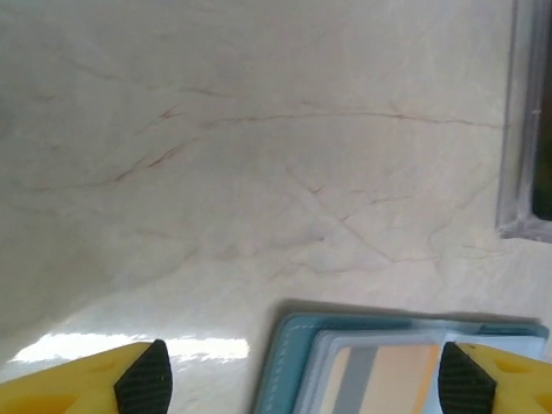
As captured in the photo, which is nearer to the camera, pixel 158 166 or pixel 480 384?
pixel 480 384

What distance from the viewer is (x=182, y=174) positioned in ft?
0.384

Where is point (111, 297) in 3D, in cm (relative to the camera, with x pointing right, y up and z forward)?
(-4.0, -2.2, 11.5)

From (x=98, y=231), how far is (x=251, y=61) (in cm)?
5.7

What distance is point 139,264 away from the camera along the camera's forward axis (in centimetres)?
11.7

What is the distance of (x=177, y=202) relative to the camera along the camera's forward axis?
0.118m

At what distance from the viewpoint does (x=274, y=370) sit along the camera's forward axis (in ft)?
0.470

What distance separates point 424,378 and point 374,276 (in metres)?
0.046

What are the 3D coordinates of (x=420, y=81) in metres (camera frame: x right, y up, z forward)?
(0.048, 0.042, 0.149)

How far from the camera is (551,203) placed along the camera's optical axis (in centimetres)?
18.0

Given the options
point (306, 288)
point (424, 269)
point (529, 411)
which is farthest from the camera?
point (424, 269)

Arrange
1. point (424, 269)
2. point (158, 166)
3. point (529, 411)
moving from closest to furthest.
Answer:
point (529, 411), point (158, 166), point (424, 269)

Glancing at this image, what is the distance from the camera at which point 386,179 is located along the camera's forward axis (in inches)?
5.94

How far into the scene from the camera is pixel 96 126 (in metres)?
0.105

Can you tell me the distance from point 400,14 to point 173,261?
0.100m

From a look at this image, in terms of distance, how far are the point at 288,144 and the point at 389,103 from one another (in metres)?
0.039

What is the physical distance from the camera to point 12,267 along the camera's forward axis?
103 millimetres

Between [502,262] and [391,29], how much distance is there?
0.381ft

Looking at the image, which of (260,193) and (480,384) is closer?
(480,384)

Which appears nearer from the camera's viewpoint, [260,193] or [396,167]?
[260,193]

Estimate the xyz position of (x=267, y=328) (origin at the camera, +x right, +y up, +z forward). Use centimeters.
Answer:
(-0.2, -3.7, 14.1)

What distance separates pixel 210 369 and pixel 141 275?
1.45 inches

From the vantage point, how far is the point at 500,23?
161 mm
